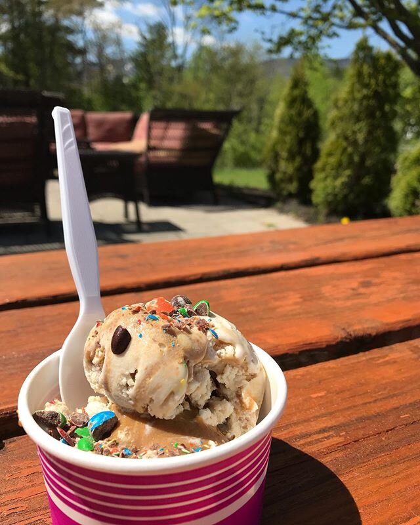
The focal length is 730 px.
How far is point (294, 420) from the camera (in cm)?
30.1
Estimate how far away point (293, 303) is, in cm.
35.3
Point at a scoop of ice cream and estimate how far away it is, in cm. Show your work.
Position in the image: (176, 365)
Endpoints: (88, 337), (262, 392)
Size in pixels = sqrt((262 - 88)**2 + (392 - 337)**2) = 182 px
Physical size ~ 6.8 cm
Depth = focal length * physical size / size in pixels = 730 * 6.8 / 182 = 27.3 cm
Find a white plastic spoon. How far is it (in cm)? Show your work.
Position in the image: (76, 259)
Endpoints: (65, 109), (81, 403)
Size in pixels = sqrt((81 - 65)**2 + (403 - 109)**2) = 294 px
Physical size ~ 11.4 cm
Depth = focal length * physical size / size in pixels = 730 * 11.4 / 294 = 28.3 cm
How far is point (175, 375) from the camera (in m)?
0.27
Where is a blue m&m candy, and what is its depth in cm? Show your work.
Position in the image: (102, 424)
Endpoints: (92, 436), (114, 412)
Size in pixels = sqrt((114 - 92)**2 + (436 - 412)**2) = 33 px
Physical size ~ 1.2 cm
Depth = focal length * physical size / size in pixels = 730 * 1.2 / 33 = 26.5 cm
